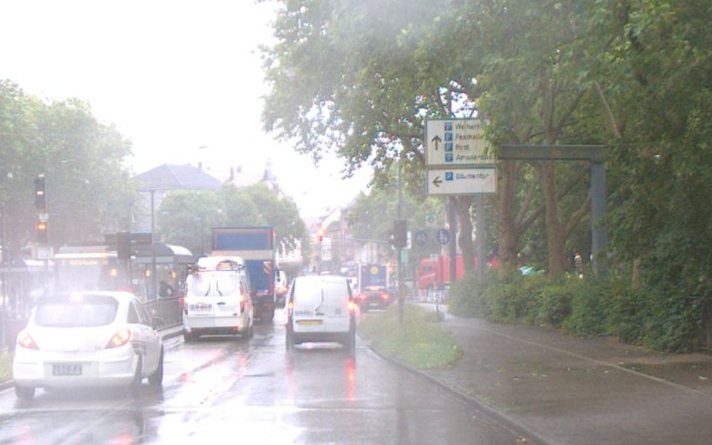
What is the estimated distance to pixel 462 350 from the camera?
28.7 meters

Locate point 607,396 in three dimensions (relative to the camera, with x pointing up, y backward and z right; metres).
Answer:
(-2.08, -17.41, 3.15)

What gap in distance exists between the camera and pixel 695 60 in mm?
23405

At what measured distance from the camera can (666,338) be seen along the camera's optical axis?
2654 centimetres

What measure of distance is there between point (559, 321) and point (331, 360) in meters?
8.55

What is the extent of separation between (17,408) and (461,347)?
13.5 m

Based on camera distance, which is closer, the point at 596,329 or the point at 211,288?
the point at 596,329

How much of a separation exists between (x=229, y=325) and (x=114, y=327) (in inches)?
891

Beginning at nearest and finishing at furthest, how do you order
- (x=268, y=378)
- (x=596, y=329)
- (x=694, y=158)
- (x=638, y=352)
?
(x=694, y=158)
(x=638, y=352)
(x=596, y=329)
(x=268, y=378)

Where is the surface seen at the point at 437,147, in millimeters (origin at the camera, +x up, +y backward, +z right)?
(1842, -36100, 2111)

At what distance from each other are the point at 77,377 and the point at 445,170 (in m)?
19.0

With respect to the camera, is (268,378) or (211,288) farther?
(268,378)

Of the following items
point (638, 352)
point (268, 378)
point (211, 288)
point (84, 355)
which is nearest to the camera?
point (84, 355)

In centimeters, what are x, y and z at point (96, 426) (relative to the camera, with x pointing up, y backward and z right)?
(-257, -1833, -343)

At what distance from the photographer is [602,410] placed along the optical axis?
15.8 metres

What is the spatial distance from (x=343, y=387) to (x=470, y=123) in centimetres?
741

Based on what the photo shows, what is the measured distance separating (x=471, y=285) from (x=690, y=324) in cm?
3349

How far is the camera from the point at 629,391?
689 inches

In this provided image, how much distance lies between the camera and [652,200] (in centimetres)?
2932

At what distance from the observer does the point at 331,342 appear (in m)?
34.3

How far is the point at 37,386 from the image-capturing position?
60.5 feet

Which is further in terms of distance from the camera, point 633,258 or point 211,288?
point 211,288

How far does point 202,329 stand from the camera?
41.1 meters
